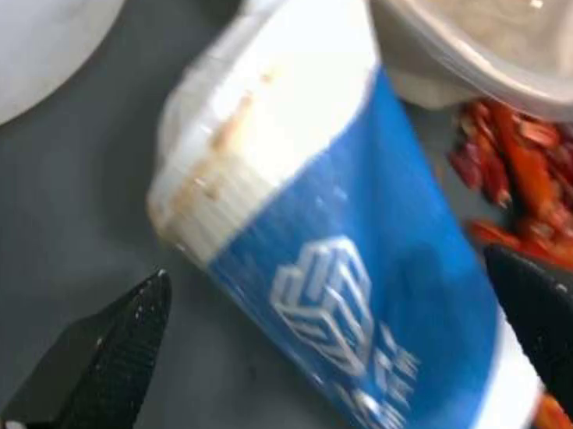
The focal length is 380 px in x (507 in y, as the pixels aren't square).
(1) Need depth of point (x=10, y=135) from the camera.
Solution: The camera is 159 mm from point (x=10, y=135).
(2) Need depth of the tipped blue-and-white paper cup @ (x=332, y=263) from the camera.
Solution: The camera is 102 mm from the tipped blue-and-white paper cup @ (x=332, y=263).
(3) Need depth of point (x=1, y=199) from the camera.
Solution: The camera is 152 mm from point (x=1, y=199).
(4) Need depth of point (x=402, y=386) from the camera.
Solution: The camera is 113 mm from point (x=402, y=386).
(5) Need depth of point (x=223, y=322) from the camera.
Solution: The camera is 160 mm from point (x=223, y=322).
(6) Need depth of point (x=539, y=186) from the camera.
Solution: The camera is 202 mm from point (x=539, y=186).
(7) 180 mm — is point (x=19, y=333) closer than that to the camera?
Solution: yes
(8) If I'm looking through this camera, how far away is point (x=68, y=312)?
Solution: Close to 147 mm.
